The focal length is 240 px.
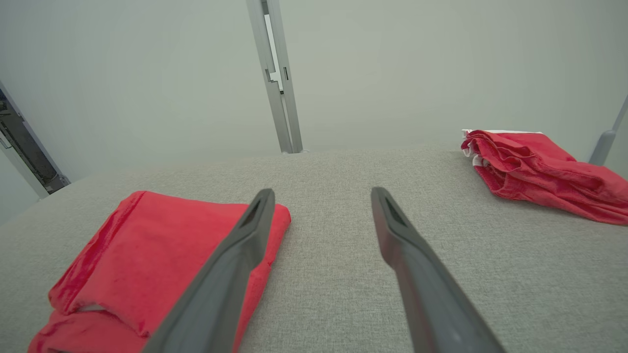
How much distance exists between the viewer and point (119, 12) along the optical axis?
68.2 cm

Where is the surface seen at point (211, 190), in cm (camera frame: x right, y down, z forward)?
(-16.6, 2.6, 39.8)

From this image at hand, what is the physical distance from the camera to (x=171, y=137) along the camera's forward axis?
34.29 inches

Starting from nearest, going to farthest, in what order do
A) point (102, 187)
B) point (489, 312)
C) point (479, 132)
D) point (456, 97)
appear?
point (489, 312)
point (479, 132)
point (102, 187)
point (456, 97)

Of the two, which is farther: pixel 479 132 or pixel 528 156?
pixel 479 132

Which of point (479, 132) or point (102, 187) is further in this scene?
point (102, 187)

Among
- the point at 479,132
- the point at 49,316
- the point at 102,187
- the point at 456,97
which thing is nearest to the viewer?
the point at 49,316

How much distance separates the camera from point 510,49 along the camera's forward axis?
2.035 feet

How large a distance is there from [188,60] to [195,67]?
28 mm

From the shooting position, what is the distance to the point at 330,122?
77.6cm

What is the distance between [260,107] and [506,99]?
0.732 metres

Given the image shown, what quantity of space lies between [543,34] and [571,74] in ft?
0.485

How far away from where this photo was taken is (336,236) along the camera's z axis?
0.275 m

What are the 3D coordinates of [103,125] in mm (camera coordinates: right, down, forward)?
(-778, -183, 881)

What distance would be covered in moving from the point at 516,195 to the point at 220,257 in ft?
1.095

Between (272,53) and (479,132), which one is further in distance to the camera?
(272,53)

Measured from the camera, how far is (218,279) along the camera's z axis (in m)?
0.066

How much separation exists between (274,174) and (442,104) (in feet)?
1.882

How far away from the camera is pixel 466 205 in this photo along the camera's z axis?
0.291m

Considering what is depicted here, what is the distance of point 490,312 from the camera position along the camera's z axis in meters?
0.188

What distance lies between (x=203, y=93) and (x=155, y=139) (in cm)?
28.4

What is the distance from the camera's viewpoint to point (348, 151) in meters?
0.483

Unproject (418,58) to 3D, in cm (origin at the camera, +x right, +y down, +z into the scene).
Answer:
(28.9, -32.0, 65.7)
